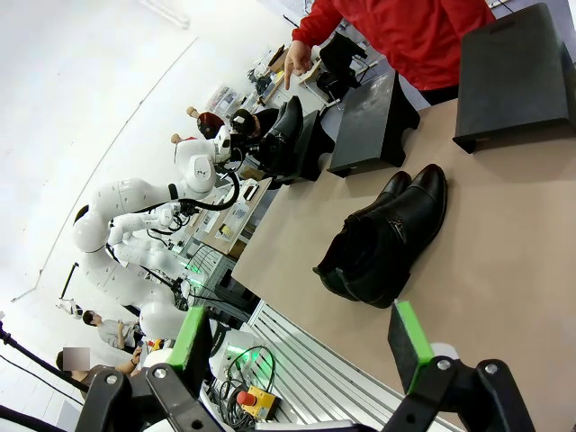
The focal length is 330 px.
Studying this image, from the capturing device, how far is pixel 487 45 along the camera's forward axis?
1.438ft

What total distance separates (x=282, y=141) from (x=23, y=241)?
177.02 inches

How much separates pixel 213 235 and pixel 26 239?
3368 millimetres

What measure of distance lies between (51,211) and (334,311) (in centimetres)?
461.5

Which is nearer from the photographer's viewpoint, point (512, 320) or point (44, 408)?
point (512, 320)

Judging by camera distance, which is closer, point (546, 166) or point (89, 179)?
point (546, 166)

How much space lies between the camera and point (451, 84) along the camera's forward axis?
79.5 cm

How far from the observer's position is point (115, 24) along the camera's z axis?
3.820 meters

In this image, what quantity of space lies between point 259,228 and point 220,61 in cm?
433.3

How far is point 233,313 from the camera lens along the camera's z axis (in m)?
2.094

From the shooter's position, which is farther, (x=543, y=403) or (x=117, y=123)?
(x=117, y=123)

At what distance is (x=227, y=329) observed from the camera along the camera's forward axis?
1.054 meters

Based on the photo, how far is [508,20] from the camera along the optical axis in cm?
39.6

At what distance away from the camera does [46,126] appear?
11.702ft

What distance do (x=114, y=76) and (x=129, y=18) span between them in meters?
1.026

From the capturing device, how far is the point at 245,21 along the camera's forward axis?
4.682m

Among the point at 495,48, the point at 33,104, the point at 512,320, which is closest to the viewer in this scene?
the point at 512,320

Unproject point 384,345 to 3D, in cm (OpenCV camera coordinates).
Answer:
(14.5, 18.6, 45.7)

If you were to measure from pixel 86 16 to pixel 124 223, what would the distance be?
4.144m

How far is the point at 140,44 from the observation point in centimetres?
406.0

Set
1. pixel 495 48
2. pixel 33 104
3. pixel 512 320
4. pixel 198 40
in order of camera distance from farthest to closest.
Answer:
pixel 198 40, pixel 33 104, pixel 495 48, pixel 512 320

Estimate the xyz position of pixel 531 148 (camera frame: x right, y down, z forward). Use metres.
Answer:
(0.368, -0.111, 0.389)

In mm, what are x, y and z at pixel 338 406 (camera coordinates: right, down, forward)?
(108, 397, 623)
